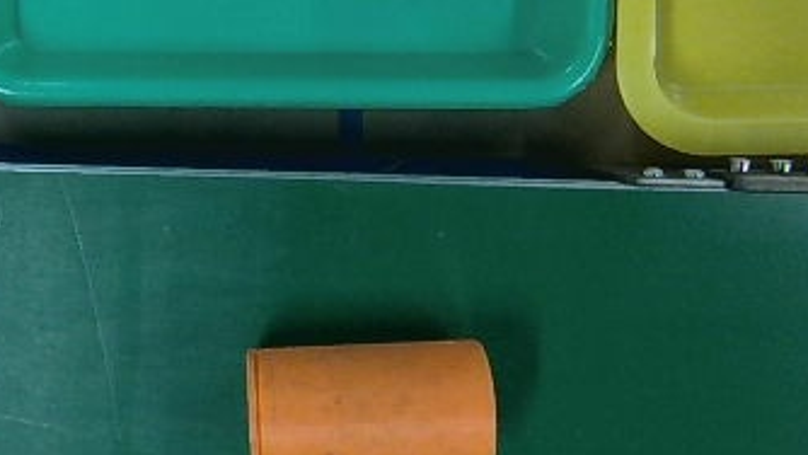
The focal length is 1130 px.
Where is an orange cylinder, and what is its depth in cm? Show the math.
Pixel: (364, 410)
Endpoints: (251, 416), (495, 407)
Size in pixels = √((495 - 251)² + (416 - 407)²) = 244 px
True size ≈ 8.2 cm
Distance from the camera = focal length · true size / size in pixels = 1130 · 8.2 / 244 = 38.0 cm
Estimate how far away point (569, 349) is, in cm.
40.3
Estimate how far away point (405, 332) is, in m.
0.40
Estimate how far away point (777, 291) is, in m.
0.40
